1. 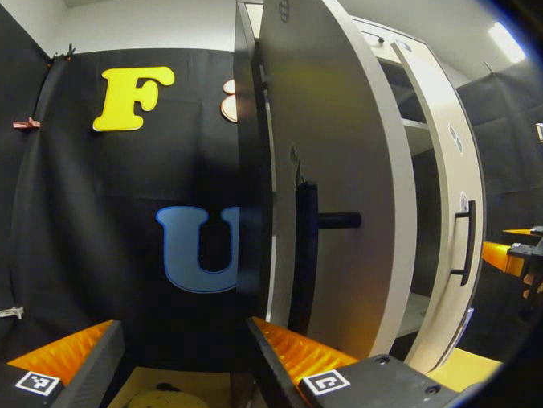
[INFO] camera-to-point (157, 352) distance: 70.8 cm
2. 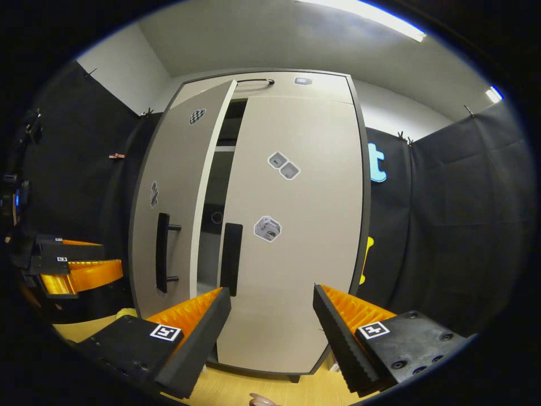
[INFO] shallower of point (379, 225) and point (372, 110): Point (379, 225)
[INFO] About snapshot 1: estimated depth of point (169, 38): 83.8 cm
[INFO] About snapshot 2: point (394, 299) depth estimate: 77.3 cm
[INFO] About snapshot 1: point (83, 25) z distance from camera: 69.9 cm
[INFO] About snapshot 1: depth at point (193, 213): 79.2 cm
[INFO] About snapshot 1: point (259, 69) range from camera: 38.4 cm
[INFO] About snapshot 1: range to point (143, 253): 72.1 cm
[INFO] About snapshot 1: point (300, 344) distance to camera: 11.4 cm
